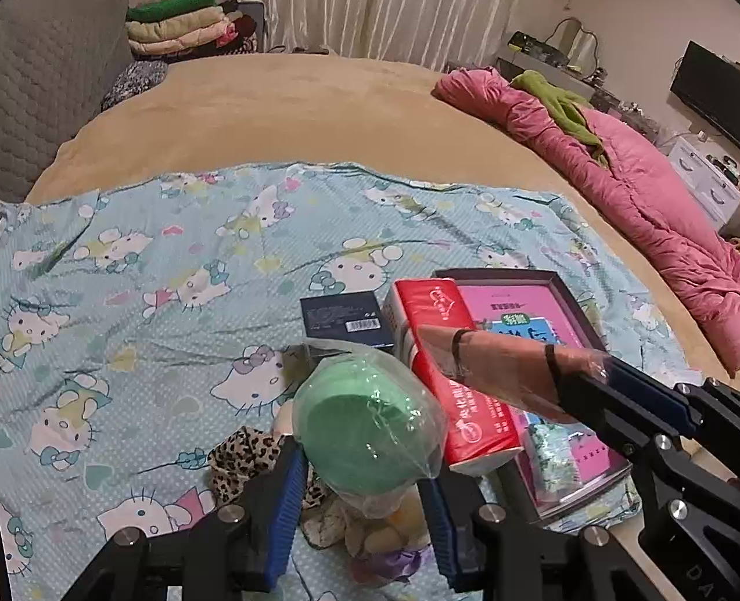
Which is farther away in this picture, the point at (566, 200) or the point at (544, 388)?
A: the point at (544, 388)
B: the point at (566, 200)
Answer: B
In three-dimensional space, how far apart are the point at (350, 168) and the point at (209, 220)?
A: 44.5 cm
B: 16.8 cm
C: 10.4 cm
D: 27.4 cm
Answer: D
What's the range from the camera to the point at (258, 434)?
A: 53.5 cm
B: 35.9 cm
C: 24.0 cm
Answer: C
